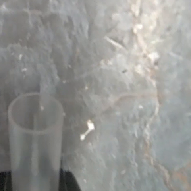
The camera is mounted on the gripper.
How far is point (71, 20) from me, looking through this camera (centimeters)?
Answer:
7.6 cm
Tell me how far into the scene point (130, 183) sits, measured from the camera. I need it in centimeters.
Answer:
11.6 cm
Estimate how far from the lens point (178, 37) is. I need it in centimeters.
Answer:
8.5 cm
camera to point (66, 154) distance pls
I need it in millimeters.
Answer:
104 mm
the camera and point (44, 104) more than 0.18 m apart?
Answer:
No
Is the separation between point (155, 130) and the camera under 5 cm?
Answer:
No
